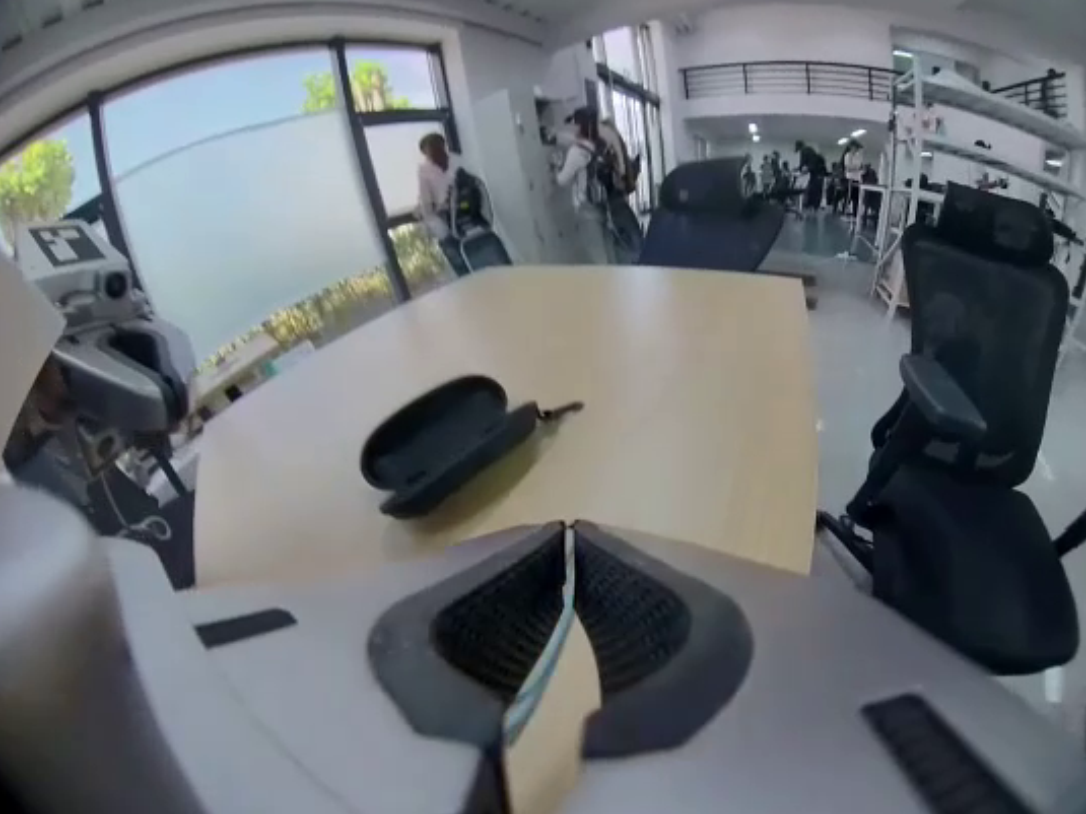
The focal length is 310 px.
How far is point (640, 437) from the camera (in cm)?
28.5
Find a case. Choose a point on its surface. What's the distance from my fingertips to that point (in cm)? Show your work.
Where the fingertips would meet: pixel (553, 518), depth ≈ 10.7 cm
Case: pixel (451, 439), depth ≈ 30.0 cm
Forward = object depth - fingertip depth = 30.0 - 10.7 = 19.3 cm
Right of the fingertips ≈ -11.7 cm
Down from the fingertips ≈ 1.4 cm
Straight-line distance = √(forward² + right² + down²) = √(19.3² + (-11.7)² + 1.4²) = 22.6 cm
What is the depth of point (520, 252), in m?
2.540
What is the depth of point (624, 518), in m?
0.218
